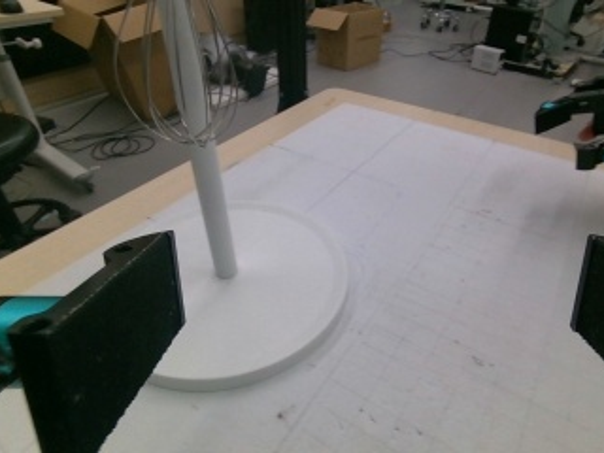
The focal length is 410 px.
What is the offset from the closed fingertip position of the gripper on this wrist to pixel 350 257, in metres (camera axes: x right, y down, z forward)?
(0.027, 0.022, 0.271)

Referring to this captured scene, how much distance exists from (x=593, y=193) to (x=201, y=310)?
0.463m

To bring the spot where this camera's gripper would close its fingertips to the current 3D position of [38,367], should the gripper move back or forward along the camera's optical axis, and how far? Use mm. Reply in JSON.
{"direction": "back", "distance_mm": 56}

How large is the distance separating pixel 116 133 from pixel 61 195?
55.0cm

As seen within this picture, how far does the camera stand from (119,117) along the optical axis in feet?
7.334

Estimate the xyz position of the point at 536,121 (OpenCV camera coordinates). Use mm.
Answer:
(239, -107, 397)

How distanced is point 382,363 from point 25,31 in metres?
2.578

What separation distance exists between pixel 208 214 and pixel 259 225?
0.099 meters

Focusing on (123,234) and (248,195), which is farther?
(248,195)

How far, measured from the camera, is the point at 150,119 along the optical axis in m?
2.173

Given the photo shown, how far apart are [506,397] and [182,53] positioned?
0.299 metres

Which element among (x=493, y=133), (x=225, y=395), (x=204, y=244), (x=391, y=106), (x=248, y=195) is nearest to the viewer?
(x=225, y=395)

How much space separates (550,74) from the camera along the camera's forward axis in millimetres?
2765

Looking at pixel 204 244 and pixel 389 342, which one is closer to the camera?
pixel 389 342

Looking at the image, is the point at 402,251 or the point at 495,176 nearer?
the point at 402,251

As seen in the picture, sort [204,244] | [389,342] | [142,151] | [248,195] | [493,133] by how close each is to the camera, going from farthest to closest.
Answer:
[142,151] > [493,133] > [248,195] > [204,244] > [389,342]

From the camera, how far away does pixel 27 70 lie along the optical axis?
7.465 ft

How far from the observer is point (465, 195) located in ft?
1.530

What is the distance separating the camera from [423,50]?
3358 mm

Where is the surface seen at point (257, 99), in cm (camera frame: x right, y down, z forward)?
(-25.6, -75.2, 244.7)

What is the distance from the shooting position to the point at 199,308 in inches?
12.75

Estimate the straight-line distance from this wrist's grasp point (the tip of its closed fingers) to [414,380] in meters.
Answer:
0.203

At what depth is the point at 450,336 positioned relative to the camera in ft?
1.009

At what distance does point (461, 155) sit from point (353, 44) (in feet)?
8.398

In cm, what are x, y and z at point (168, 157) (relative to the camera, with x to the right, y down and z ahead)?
(-58.7, -30.7, 187.8)

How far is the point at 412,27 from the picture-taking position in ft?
13.157

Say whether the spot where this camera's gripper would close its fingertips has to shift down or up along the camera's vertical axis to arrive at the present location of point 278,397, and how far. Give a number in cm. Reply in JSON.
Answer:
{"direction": "down", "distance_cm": 10.6}
